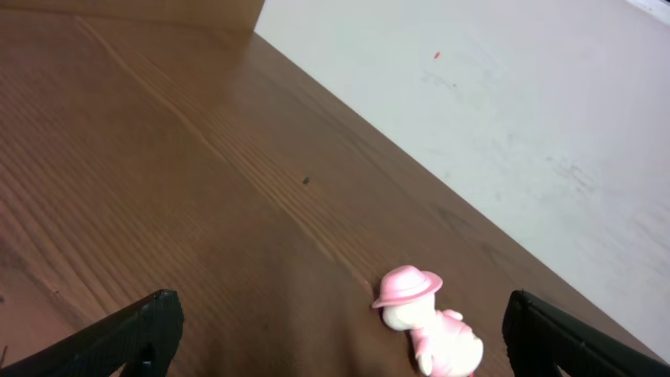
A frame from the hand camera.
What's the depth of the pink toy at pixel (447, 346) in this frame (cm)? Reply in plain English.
About 28.4 cm from the camera.

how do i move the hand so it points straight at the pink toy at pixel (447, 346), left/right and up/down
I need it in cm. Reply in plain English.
Roughly 9.4 cm right and 17.2 cm down.

